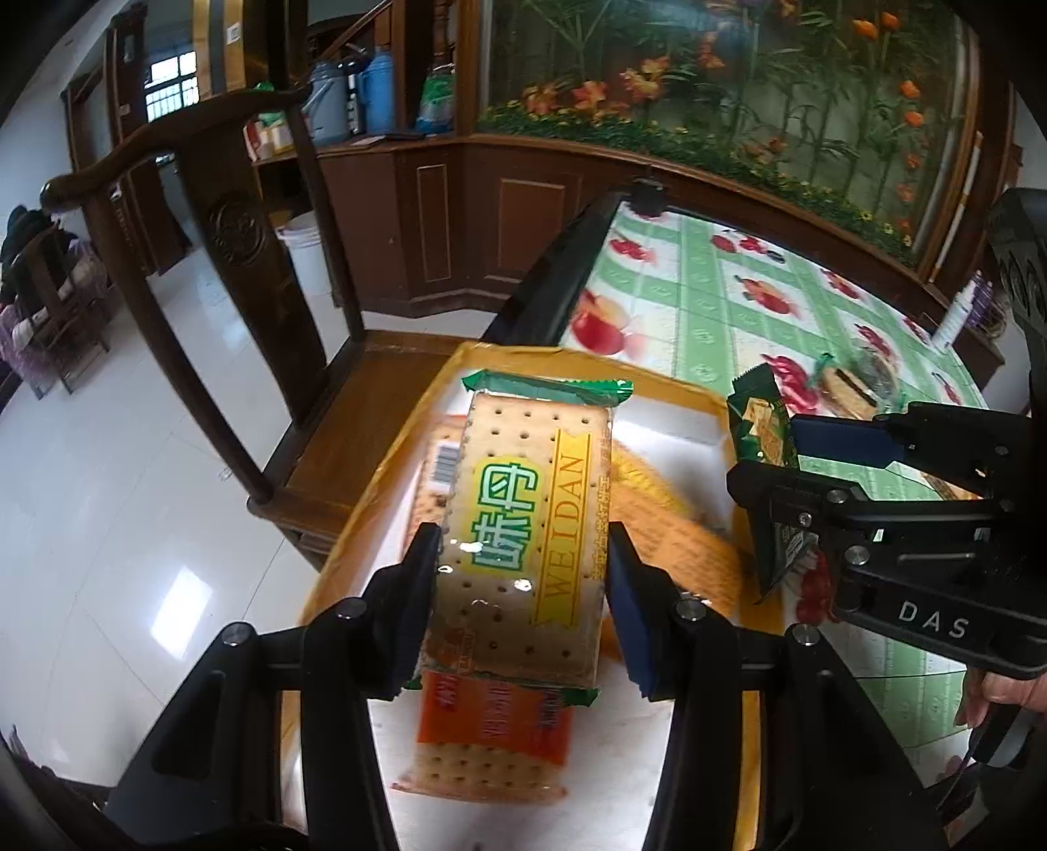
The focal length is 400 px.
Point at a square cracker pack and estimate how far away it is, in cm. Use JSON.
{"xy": [517, 607], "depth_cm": 9.9}
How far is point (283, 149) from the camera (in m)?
1.109
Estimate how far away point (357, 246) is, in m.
1.355
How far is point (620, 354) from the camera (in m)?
0.321
